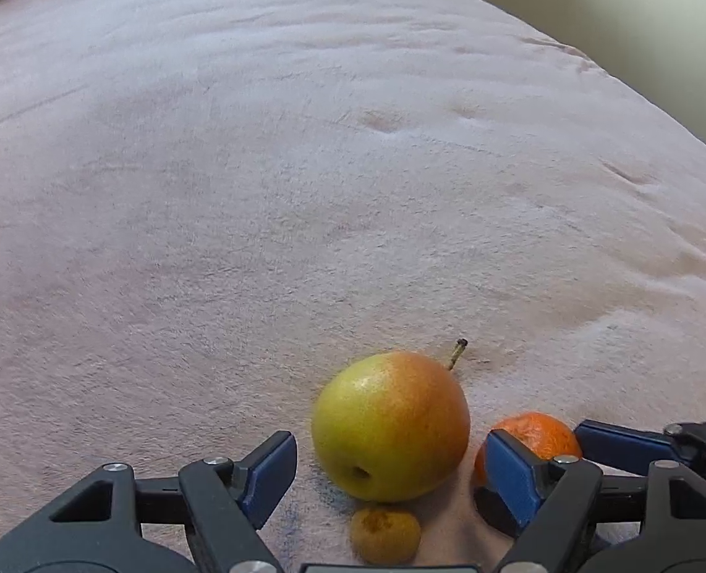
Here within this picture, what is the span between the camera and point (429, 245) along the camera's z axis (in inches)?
11.33

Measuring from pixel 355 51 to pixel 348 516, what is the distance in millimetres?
525

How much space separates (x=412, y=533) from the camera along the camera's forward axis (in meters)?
0.156

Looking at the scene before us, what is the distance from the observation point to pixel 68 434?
0.177 m

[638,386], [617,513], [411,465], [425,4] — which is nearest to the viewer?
[617,513]

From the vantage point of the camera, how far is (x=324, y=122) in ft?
1.250

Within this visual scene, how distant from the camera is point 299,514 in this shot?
0.563ft

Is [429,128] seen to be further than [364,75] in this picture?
No

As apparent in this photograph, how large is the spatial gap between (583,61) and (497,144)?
58.3 centimetres

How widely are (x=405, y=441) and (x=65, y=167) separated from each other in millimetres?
329

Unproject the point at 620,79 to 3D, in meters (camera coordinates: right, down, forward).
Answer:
(0.986, -0.817, 1.410)

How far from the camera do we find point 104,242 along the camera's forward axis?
259 mm

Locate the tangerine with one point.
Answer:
(540,439)

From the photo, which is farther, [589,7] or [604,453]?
[589,7]

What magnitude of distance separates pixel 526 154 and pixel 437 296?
0.225m

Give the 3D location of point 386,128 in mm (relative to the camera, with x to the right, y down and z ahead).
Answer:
(27, -139, 388)

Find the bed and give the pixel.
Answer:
(325, 163)

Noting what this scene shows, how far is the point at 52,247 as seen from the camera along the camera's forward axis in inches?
9.91

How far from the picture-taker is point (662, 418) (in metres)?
0.220
